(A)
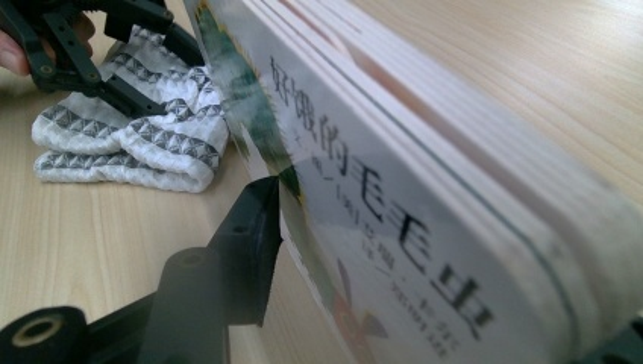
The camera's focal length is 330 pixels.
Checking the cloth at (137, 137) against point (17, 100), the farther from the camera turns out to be point (17, 100).
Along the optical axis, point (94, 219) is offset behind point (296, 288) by 1.5 inches.
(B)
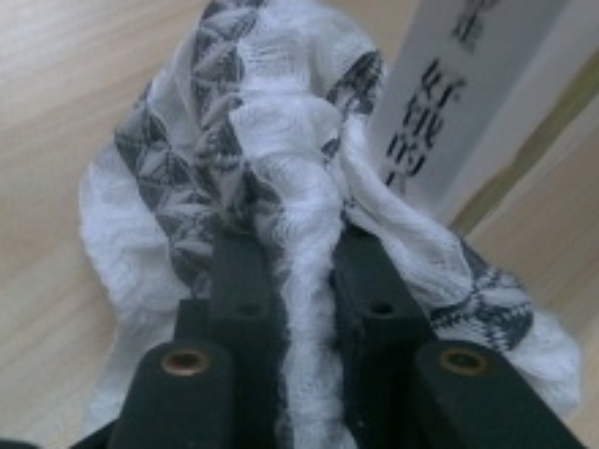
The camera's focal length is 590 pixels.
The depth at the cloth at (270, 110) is 3.7 inches.
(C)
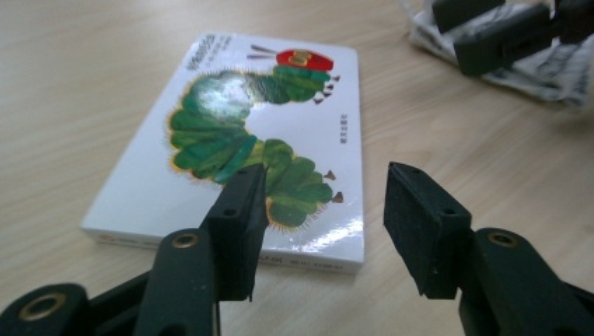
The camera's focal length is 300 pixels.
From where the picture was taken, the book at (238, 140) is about 6.7 inches away.
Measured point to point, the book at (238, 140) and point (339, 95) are 3.0 inches apart.
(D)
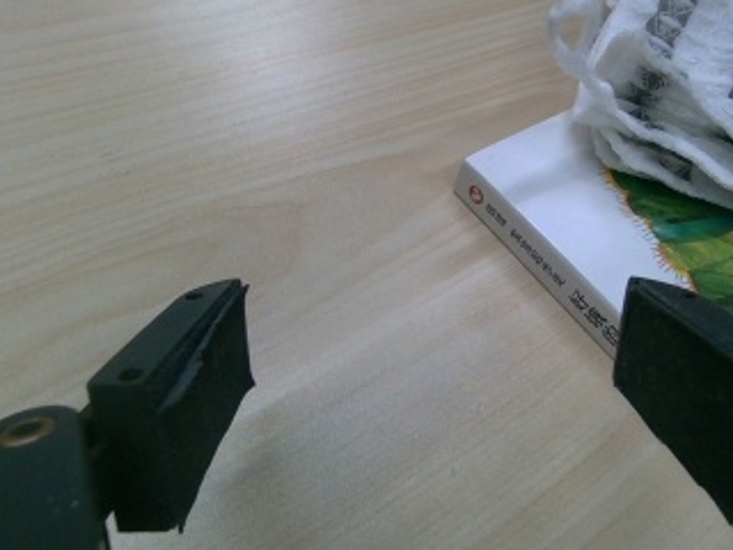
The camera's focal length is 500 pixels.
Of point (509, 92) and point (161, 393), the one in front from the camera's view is point (161, 393).
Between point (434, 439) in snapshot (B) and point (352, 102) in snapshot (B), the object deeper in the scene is point (352, 102) in snapshot (B).
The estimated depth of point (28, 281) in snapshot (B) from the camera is 4.9 inches.
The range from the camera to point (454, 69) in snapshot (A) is 9.7 inches.
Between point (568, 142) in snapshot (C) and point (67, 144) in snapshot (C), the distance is 12.9 inches.
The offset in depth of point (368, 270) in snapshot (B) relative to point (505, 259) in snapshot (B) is -2.8 inches.
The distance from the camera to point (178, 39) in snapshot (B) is 7.1 inches.
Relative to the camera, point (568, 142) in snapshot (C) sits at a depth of 8.3 inches.
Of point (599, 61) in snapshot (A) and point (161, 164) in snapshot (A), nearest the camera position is point (161, 164) in snapshot (A).
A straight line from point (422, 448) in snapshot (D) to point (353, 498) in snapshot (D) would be 0.8 inches long.
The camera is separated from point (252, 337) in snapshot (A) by 5.6 inches.
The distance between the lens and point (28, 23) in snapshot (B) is 6.7 inches.
